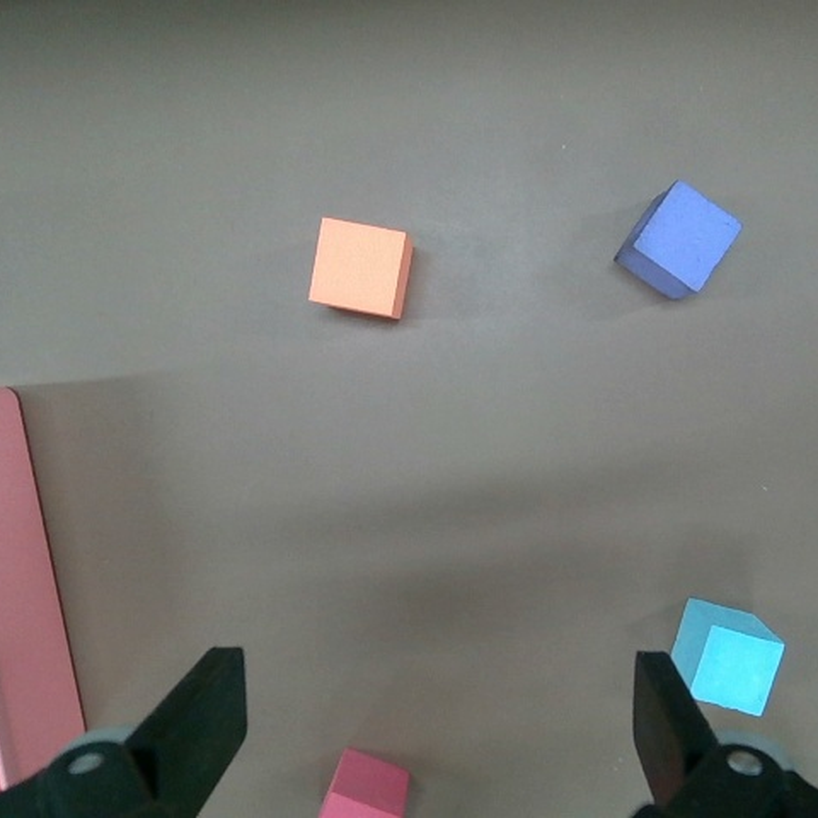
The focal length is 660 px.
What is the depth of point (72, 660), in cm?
54.5
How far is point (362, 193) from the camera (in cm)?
51.7
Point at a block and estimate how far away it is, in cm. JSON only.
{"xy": [726, 655], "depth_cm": 50.2}
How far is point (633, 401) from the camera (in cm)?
53.9
